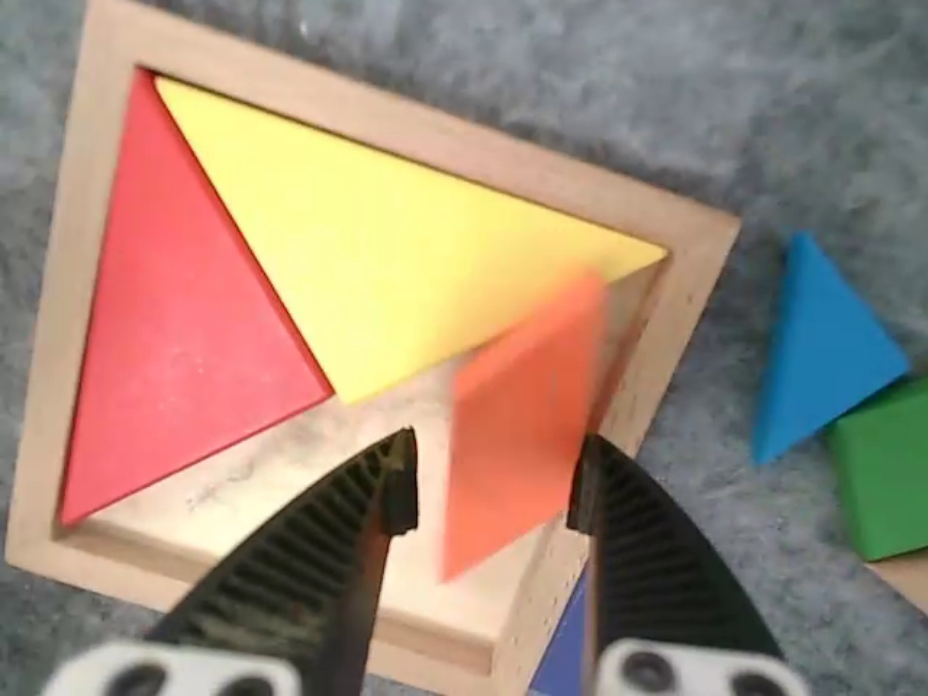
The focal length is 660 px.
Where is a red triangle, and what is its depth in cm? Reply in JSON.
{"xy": [174, 350], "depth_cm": 13.3}
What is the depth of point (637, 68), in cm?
12.3
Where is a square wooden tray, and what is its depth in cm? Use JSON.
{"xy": [435, 154], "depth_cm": 12.0}
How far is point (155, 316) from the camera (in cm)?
13.1
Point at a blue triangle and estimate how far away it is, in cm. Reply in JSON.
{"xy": [827, 340], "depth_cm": 12.7}
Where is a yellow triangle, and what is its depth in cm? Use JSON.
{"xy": [392, 263], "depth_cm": 12.6}
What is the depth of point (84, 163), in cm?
12.3
